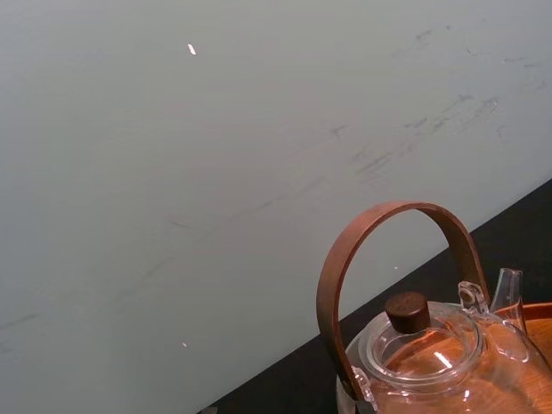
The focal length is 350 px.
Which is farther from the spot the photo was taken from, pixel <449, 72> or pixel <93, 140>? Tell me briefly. It's pixel <449, 72>.
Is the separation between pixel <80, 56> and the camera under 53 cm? yep
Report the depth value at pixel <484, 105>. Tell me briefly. 46.8 cm, roughly.
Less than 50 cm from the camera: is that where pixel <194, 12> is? yep
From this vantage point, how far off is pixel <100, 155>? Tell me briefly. I'd estimate 36.7 cm.
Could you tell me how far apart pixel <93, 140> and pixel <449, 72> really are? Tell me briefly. Somewhere around 43.0 cm.
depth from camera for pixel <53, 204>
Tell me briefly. I'd estimate 36.6 cm.
